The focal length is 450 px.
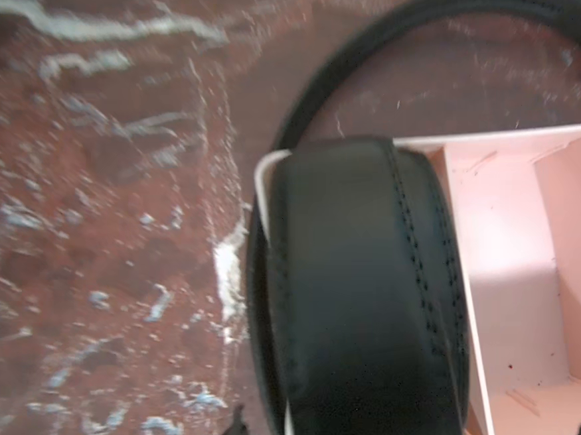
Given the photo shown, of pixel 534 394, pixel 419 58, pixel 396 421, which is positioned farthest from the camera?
pixel 419 58

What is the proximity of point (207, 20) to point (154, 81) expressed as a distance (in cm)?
4.0

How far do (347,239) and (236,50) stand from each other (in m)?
0.173

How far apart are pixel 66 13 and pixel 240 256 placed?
0.141 meters

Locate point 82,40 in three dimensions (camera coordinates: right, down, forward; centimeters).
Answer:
(-9.7, -8.3, 25.1)

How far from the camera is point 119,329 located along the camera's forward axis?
0.237m

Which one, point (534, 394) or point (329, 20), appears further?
point (329, 20)

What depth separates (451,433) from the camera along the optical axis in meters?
0.097

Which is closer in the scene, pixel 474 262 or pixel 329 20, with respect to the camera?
pixel 474 262

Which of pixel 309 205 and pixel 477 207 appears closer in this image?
pixel 309 205

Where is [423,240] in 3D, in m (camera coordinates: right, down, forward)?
(0.032, 0.005, 0.104)

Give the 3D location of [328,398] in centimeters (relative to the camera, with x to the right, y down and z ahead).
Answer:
(0.9, 3.5, 9.7)

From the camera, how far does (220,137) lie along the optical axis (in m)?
0.242

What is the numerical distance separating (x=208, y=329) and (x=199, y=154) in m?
0.080

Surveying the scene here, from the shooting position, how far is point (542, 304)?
0.722 feet

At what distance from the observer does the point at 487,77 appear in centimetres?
23.7

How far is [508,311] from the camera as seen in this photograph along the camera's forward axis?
221mm

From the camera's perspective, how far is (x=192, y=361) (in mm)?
233

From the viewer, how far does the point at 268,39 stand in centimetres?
24.6

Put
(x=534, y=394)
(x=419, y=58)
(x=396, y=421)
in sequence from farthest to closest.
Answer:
(x=419, y=58), (x=534, y=394), (x=396, y=421)

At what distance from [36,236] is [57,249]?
0.011 m

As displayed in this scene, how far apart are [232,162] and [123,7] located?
0.092 metres

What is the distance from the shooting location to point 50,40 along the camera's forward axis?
0.252 m
